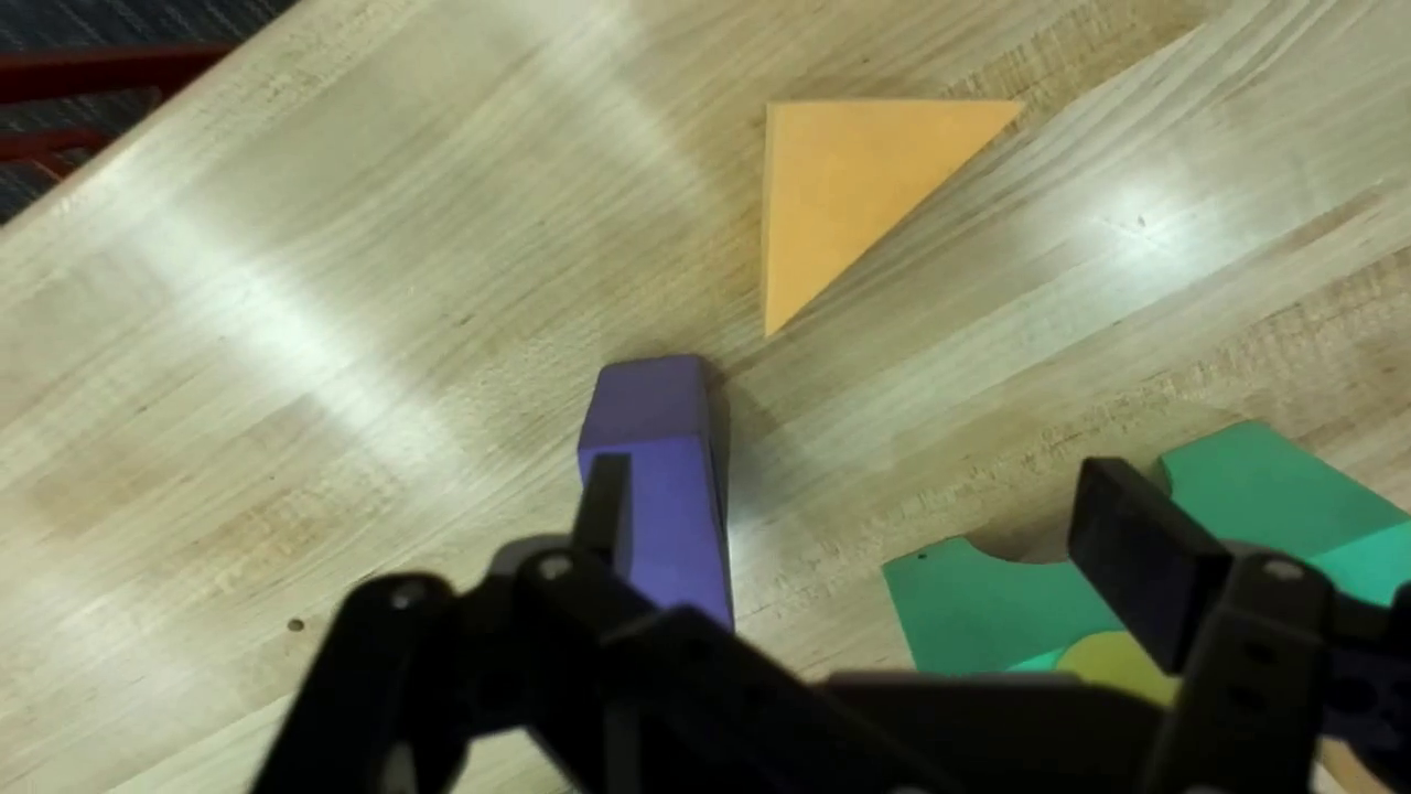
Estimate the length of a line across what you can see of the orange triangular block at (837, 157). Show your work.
Physical size ≈ 4.9 cm
Endpoints: (789, 102), (896, 223)
Size in pixels = √((896 - 789)² + (223 - 102)²) = 162 px
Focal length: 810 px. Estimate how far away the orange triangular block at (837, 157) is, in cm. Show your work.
Depth = focal length × physical size / size in pixels = 810 × 4.9 / 162 = 24.5 cm
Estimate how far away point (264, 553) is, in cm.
33.8
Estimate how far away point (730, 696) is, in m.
0.08
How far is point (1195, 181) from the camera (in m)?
0.28
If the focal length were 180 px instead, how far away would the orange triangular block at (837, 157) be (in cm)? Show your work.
Depth = focal length × physical size / size in pixels = 180 × 4.9 / 162 = 5.4 cm
